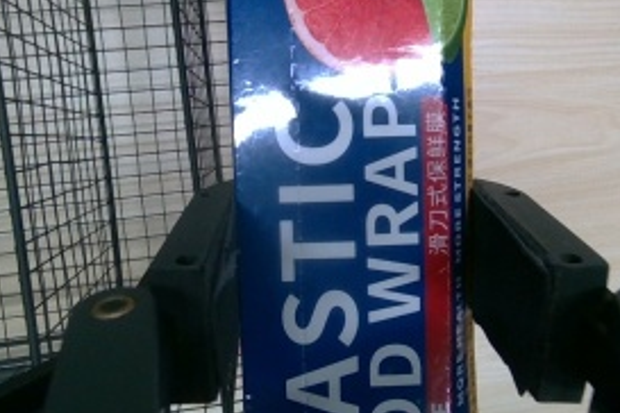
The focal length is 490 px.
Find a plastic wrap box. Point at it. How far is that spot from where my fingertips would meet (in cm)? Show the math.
Where the fingertips would meet: at (348, 219), depth ~ 11.4 cm
Plastic wrap box: at (348, 175), depth ~ 8.7 cm
Ahead = object depth - fingertip depth = 8.7 - 11.4 = -2.7 cm
Right of the fingertips ~ -0.2 cm
Down from the fingertips ~ -0.9 cm
Distance = sqrt(ahead**2 + right**2 + down**2) = sqrt((-2.7)**2 + (-0.2)**2 + (-0.9)**2) = 2.9 cm
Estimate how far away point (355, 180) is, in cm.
8.7
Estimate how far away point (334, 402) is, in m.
0.087
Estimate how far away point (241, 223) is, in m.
0.088
